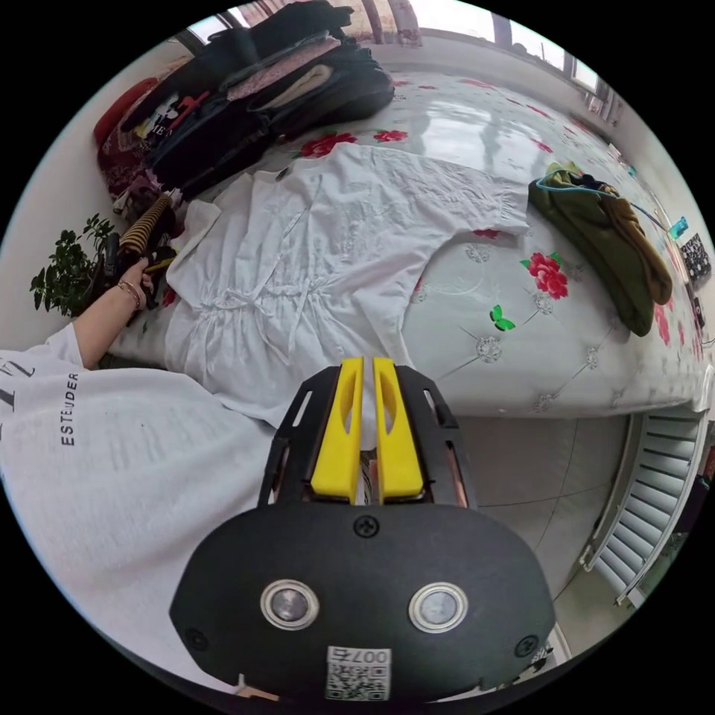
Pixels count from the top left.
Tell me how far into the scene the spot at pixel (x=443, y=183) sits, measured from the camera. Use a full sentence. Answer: The distance from the camera to the spot at pixel (x=443, y=183) comes out to 24.1 cm.
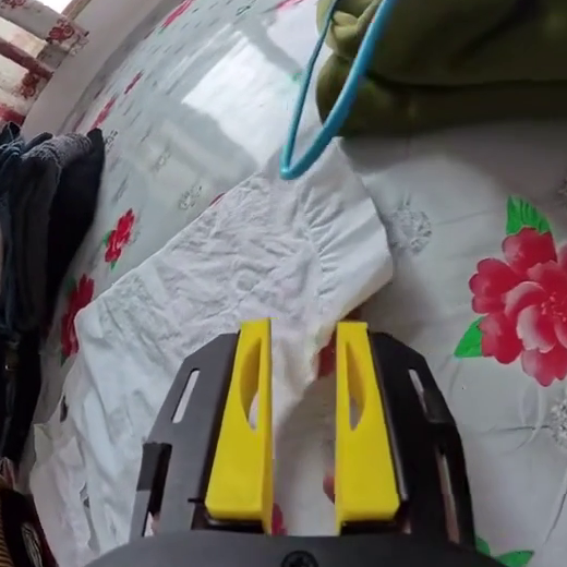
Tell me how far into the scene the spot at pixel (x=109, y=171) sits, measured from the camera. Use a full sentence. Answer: The distance from the camera to the spot at pixel (x=109, y=171) comes out to 52.8 cm.
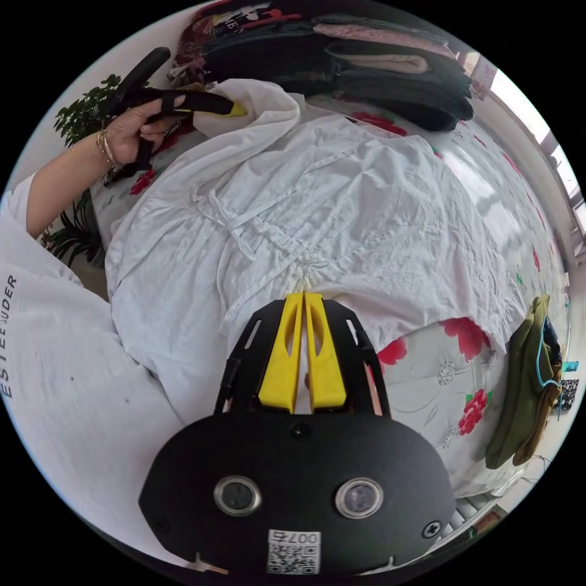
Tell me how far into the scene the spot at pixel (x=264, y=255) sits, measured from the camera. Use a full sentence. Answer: The distance from the camera to the spot at pixel (x=264, y=255) comes out to 17.6 cm.
